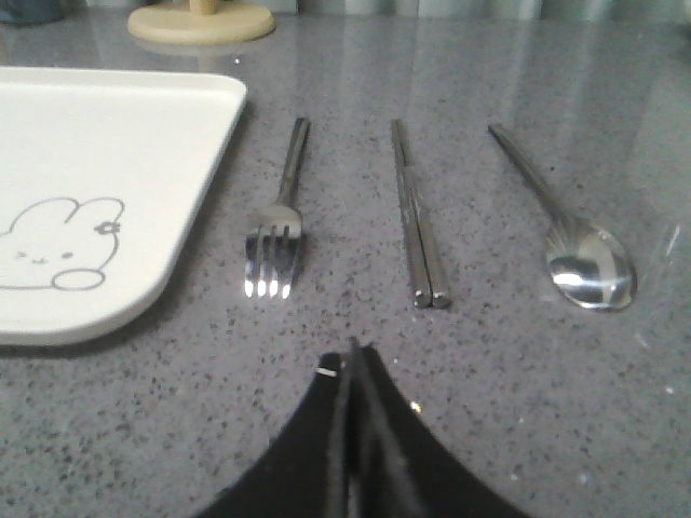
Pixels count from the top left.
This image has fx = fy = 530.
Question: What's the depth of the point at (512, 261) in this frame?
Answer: Depth: 23.8 cm.

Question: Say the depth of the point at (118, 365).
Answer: I'd say 18.3 cm.

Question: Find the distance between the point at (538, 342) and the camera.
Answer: Approximately 19.7 cm.

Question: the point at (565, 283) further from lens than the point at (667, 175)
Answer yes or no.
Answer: No.

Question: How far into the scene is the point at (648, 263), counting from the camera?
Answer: Roughly 24.0 cm.

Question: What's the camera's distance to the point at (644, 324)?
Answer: That's 20.7 cm.

